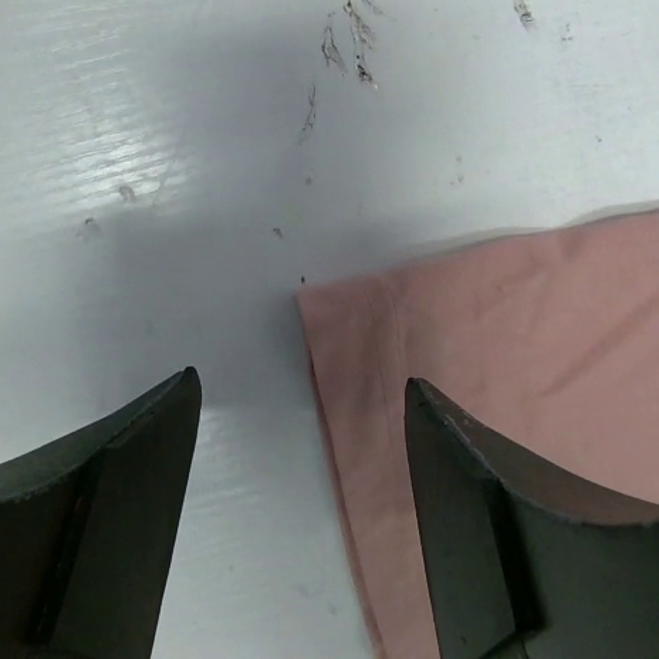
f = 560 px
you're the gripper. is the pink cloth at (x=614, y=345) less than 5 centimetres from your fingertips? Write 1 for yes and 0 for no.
0

